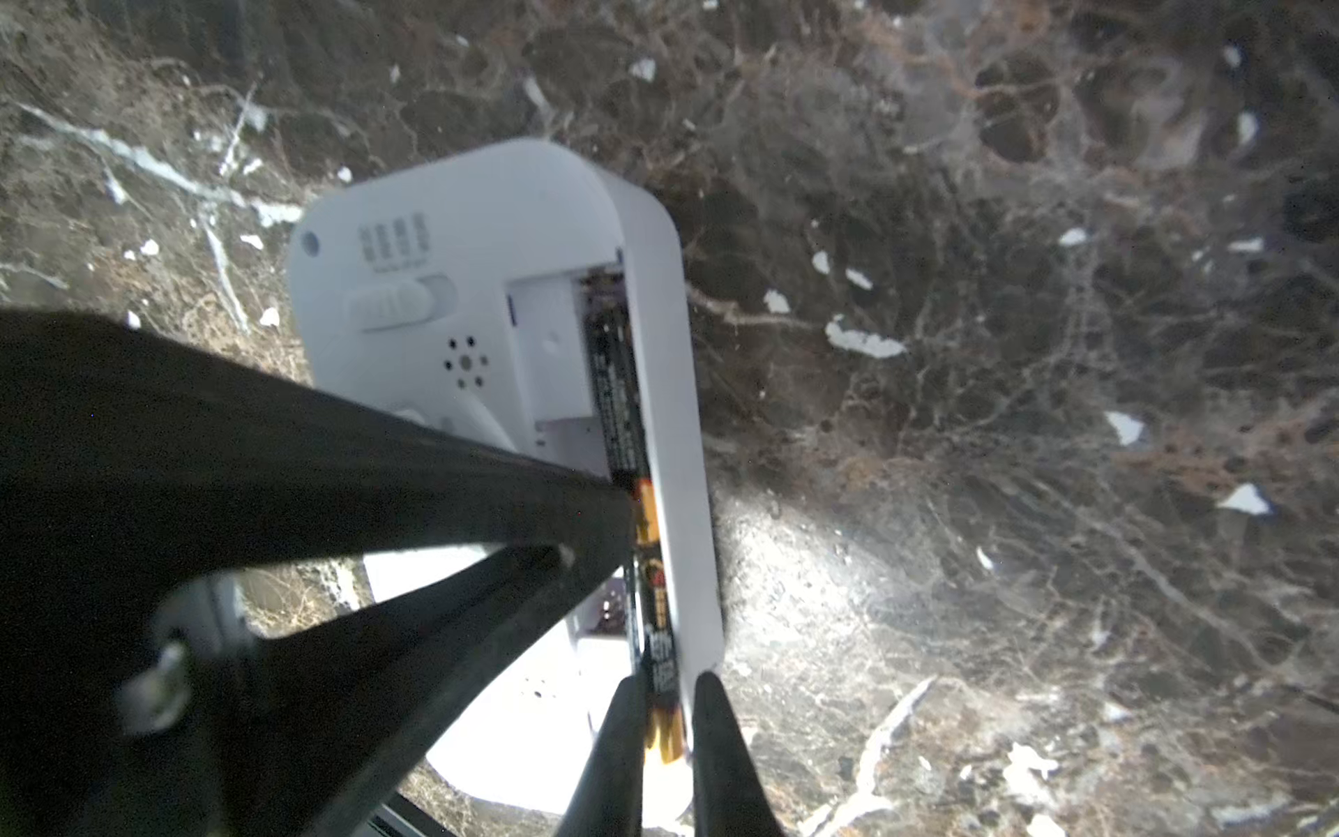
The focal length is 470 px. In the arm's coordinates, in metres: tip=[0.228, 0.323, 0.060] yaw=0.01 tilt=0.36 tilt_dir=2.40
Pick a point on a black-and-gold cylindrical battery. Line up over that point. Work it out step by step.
Black-and-gold cylindrical battery: at (662, 651)
Going straight down, the gripper lands at: (673, 678)
Gap right in the picture ≈ -0.003 m
Gap up in the picture ≈ 0.005 m
Picture right, in the arm's axes = (cos(yaw), sin(yaw)) = (cos(0.01), sin(0.01)) = (1.000, 0.010)
Picture up, in the arm's axes = (-sin(yaw), cos(yaw)) = (-0.010, 1.000)
Move = gap right × picture right + gap up × picture up = -0.003 × (1.000, 0.010) + 0.005 × (-0.010, 1.000) = (-0.003, 0.005) m
New position = tip + move = (0.228, 0.323) + (-0.003, 0.005) = (0.225, 0.328) m
Length of the move = √((-0.003)² + 0.005²) = 0.006 m
Lined up before moving (within 0.02 m)? 0.006 < 0.02, so yes
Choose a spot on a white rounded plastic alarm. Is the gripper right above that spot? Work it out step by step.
White rounded plastic alarm: at (471, 238)
Going straight down, the gripper lands at: (673, 678)
Gap right in the picture ≈ -0.034 m
Gap up in the picture ≈ 0.082 m
Picture right, in the arm's axes = (cos(yaw), sin(yaw)) = (cos(0.01), sin(0.01)) = (1.000, 0.010)
Picture up, in the arm's axes = (-sin(yaw), cos(yaw)) = (-0.010, 1.000)
Move = gap right × picture right + gap up × picture up = -0.034 × (1.000, 0.010) + 0.082 × (-0.010, 1.000) = (-0.035, 0.082) m
New position = tip + move = (0.228, 0.323) + (-0.035, 0.082) = (0.193, 0.405) m
Length of the move = √((-0.035)² + 0.082²) = 0.089 m
Lined up (within 0.02 m)? 0.089 ≥ 0.02, so no
